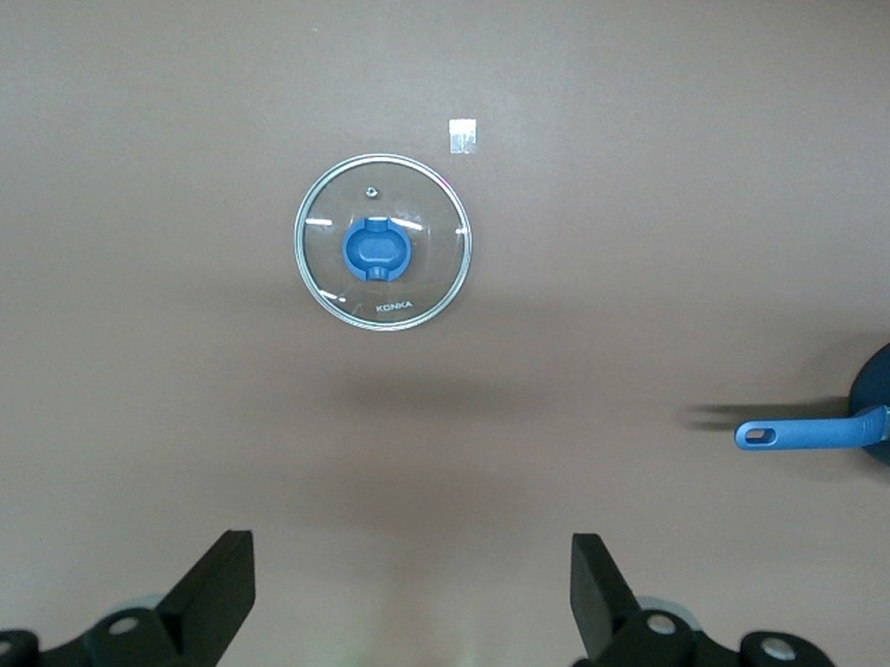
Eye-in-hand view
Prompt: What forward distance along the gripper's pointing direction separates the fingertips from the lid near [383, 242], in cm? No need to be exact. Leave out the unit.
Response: 32

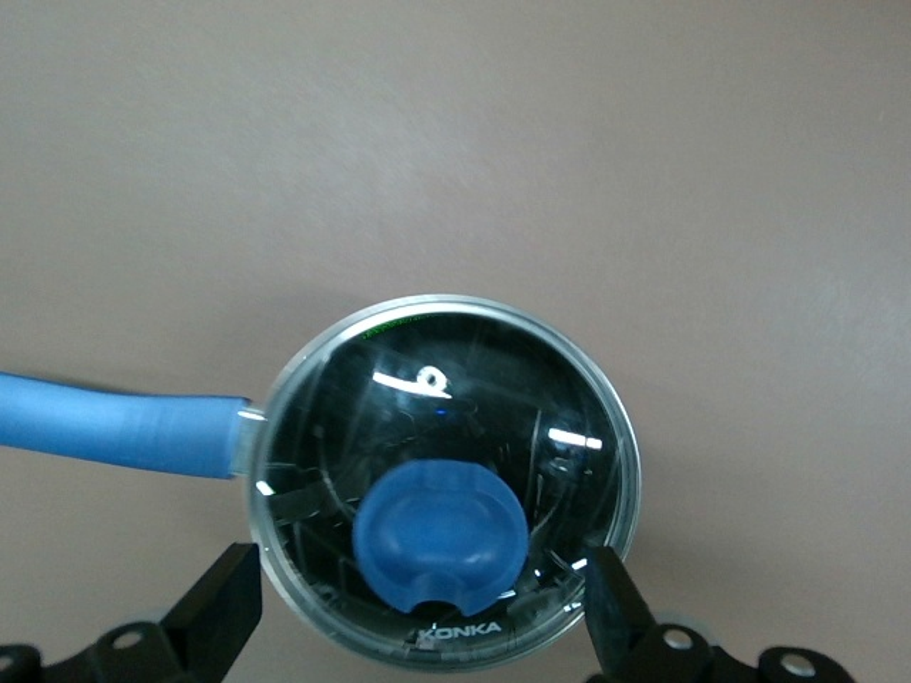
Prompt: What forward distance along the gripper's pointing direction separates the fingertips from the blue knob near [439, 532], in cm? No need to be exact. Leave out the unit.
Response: 2

